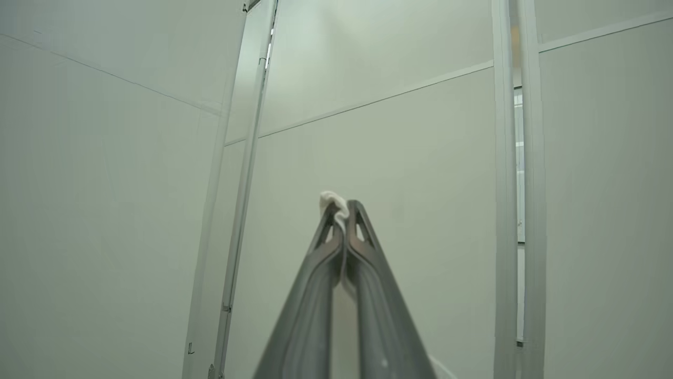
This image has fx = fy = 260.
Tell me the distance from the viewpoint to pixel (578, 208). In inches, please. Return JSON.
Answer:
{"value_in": 17.2}
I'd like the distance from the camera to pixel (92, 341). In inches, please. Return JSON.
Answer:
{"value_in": 24.7}
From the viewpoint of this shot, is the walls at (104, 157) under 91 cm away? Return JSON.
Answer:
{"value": true}
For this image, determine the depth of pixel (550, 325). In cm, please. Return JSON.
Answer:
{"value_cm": 43.2}
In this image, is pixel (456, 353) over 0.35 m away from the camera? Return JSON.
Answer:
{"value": true}
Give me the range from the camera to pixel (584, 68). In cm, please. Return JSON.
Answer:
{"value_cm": 45.3}
